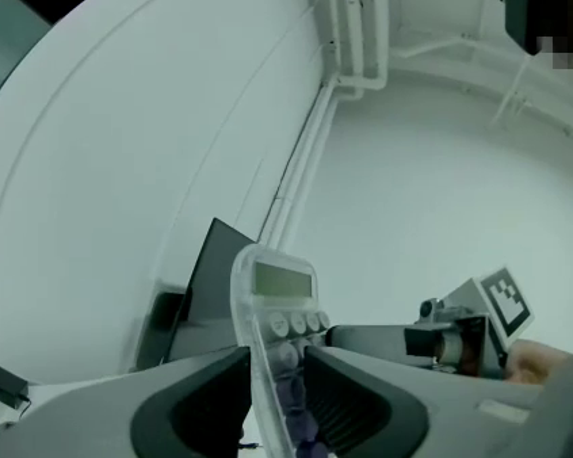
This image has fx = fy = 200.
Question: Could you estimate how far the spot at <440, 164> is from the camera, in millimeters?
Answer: I'd estimate 1384 mm.

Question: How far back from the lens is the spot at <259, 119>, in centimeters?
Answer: That's 88.0 cm.

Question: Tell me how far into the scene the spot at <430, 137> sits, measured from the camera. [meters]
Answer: Its depth is about 1.487 m.

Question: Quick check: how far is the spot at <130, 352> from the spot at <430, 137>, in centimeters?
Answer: I get 228.6 cm.

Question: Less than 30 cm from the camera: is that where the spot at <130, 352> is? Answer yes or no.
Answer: no

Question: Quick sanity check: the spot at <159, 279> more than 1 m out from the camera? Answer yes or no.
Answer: no

